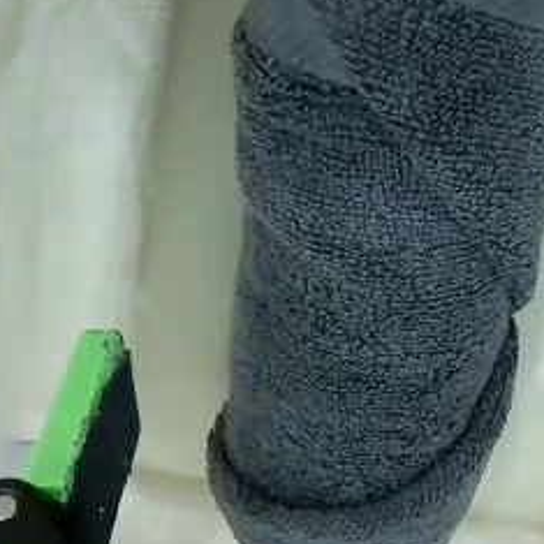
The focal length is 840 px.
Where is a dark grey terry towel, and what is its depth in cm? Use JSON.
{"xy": [410, 52], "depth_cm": 15.3}
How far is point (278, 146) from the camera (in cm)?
16.6
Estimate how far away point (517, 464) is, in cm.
28.9
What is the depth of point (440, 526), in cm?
21.2
